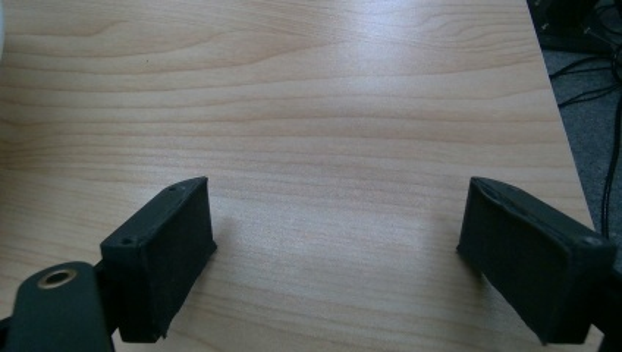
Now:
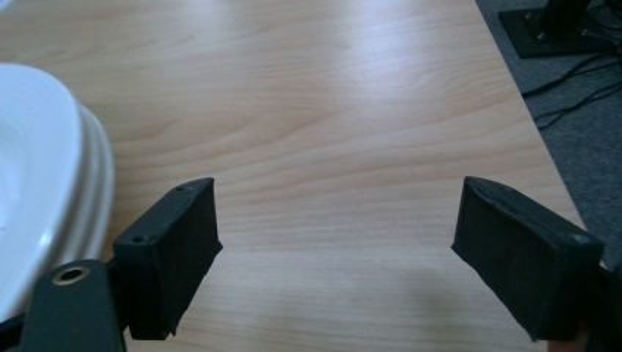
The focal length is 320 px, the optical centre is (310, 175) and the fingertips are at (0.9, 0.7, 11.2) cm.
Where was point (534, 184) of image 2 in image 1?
[543, 163]
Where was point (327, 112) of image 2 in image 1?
[313, 41]
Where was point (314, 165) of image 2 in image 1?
[286, 100]
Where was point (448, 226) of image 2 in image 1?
[435, 197]
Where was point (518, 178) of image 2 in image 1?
[526, 153]
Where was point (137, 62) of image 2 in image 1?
out of view
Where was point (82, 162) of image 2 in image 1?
out of view
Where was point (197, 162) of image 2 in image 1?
[140, 75]
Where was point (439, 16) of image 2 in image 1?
out of view
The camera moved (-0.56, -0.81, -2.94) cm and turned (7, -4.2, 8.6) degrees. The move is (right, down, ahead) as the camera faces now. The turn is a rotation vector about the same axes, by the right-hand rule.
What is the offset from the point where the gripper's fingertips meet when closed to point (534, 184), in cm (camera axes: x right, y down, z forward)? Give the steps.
In image 1: (543, 163)
Lens distortion: small
Corrected for the turn = (543, 163) rotated by (-7, 4.2, -8.6) degrees = (578, 164)
Disparity in x = 578 - 534 = 44 px
Pixels from centre = 578 - 310 = 268 px
Depth = (focal length × move right - pixels from centre × move ahead) / disparity = (320 × (-0.56) - 268 × (-2.94)) / 44 = (-179.2 - (-787.92)) / 44 = 608.72 / 44 = 13.8 cm
Right of the camera = (x - centre x) × depth / focal length = (534 - 310) × 13.8 / 320 = 9.7 cm
Down from the camera = (y - centre y) × depth / focal length = (184 - 175) × 13.8 / 320 = 0.4 cm
Offset = (right, down, depth) - fingertips = (9.7, 0.4, 13.8) - (0.9, 0.7, 11.2) = (8.8, -0.3, 2.6) cm
Between the fingers? no
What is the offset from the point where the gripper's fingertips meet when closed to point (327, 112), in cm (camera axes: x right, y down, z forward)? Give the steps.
In image 1: (313, 41)
Lens distortion: small
Corrected for the turn = (313, 41) rotated by (-7, 4.2, -8.6) degrees = (319, 84)
Disparity in y = 84 - 112 = -28 px
Pixels from centre = 84 - 175 = -91 px
Depth = (focal length × move down - pixels from centre × move ahead) / disparity = (320 × (-0.81) - (-91) × (-2.94)) / (-28) = (-259.2 - 267.54) / (-28) = -526.74 / (-28) = 18.8 cm
Right of the camera = (x - centre x) × depth / focal length = (327 - 310) × 18.8 / 320 = 1.0 cm
Down from the camera = (y - centre y) × depth / focal length = (112 - 175) × 18.8 / 320 = -3.7 cm
Offset = (right, down, depth) - fingertips = (1.0, -3.7, 18.8) - (0.9, 0.7, 11.2) = (0.1, -4.4, 7.6) cm
Between the fingers? no
